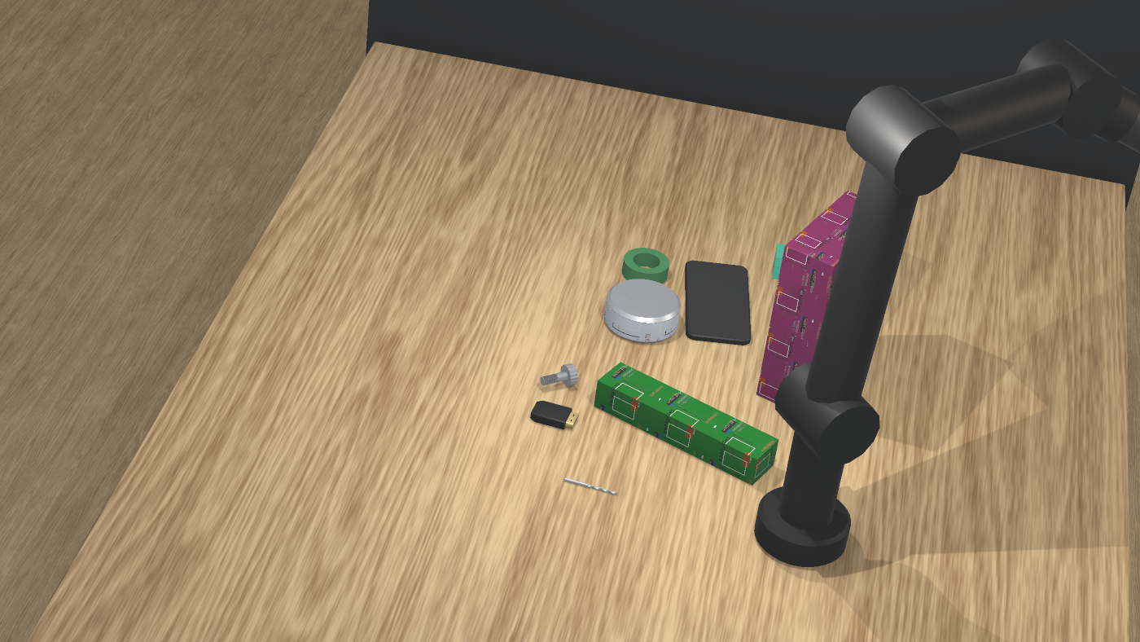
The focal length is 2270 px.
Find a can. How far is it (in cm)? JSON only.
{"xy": [642, 310], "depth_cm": 255.4}
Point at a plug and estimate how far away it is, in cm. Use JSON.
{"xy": [554, 415], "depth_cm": 242.1}
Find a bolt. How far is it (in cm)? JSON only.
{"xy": [563, 375], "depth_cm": 247.2}
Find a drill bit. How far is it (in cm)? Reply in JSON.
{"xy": [589, 485], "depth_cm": 234.4}
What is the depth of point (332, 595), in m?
2.172
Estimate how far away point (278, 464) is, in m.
2.322
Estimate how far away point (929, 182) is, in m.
2.043
